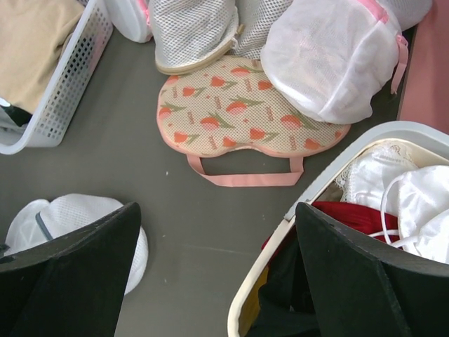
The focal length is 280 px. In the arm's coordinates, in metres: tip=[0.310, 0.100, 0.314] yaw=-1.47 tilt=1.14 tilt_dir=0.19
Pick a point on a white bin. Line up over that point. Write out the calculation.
White bin: at (428, 143)
Where the gripper would land: (256, 231)
Offset right in the picture: about 0.168 m
Offset up in the picture: about 0.067 m
Picture right, in the arm's axes = (cos(yaw), sin(yaw)) = (cos(-1.47), sin(-1.47)) = (0.101, -0.995)
Picture up, in the arm's axes = (-sin(yaw), cos(yaw)) = (0.995, 0.101)
Move = offset right * picture right + offset up * picture up = 0.168 * (0.101, -0.995) + 0.067 * (0.995, 0.101) = (0.084, -0.160) m
Target = tip + move = (0.310, 0.100) + (0.084, -0.160) = (0.394, -0.060) m
Length of the move = sqrt(0.084^2 + (-0.160)^2) = 0.181 m
Lined up before the move (within 0.02 m)? 0.181 >= 0.02, so no
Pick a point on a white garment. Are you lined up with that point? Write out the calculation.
White garment: at (363, 180)
Where the gripper would land: (256, 231)
Offset right in the picture: about 0.112 m
Offset up in the picture: about 0.038 m
Picture right, in the arm's axes = (cos(yaw), sin(yaw)) = (cos(-1.47), sin(-1.47)) = (0.101, -0.995)
Picture up, in the arm's axes = (-sin(yaw), cos(yaw)) = (0.995, 0.101)
Move = offset right * picture right + offset up * picture up = 0.112 * (0.101, -0.995) + 0.038 * (0.995, 0.101) = (0.049, -0.108) m
Target = tip + move = (0.310, 0.100) + (0.049, -0.108) = (0.359, -0.008) m
Length of the move = sqrt(0.049^2 + (-0.108)^2) = 0.119 m
Lined up (within 0.02 m)? 0.119 >= 0.02, so no
